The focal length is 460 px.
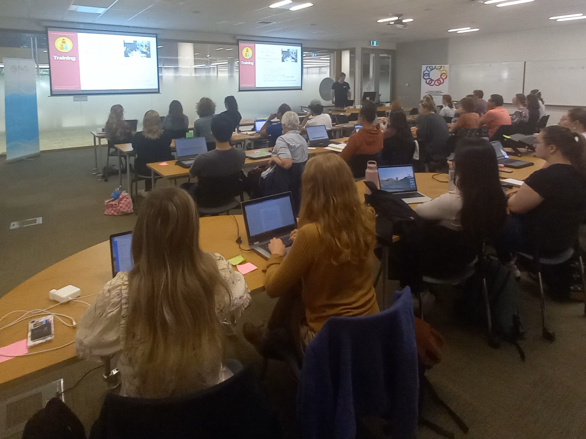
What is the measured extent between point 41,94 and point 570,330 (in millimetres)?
10179

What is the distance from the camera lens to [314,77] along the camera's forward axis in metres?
14.1

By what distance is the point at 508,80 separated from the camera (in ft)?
40.7

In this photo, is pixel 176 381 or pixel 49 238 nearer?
pixel 176 381

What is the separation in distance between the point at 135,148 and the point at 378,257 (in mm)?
3941

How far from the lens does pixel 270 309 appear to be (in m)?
3.17

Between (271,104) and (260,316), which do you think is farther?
(271,104)

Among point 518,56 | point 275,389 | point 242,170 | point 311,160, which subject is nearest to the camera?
point 311,160

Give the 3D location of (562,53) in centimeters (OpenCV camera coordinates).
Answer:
(643, -399, 1133)

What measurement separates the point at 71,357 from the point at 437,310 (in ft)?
8.13

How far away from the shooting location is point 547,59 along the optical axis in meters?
11.6

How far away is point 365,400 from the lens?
155cm

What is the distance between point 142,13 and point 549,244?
7.74 meters

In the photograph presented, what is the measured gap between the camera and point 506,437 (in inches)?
82.3

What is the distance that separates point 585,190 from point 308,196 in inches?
76.7

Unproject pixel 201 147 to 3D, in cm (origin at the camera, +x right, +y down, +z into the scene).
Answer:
(-105, -82, 516)

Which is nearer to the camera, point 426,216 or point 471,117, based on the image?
point 426,216

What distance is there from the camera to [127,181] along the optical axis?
21.2 ft

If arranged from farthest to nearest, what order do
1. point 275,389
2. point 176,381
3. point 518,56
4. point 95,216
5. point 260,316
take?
point 518,56
point 95,216
point 260,316
point 275,389
point 176,381

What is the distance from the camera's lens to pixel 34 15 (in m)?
8.28

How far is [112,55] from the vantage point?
8681mm

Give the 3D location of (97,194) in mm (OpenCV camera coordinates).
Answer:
(-2768, -359, 6317)

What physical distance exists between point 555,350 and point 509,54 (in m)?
11.5
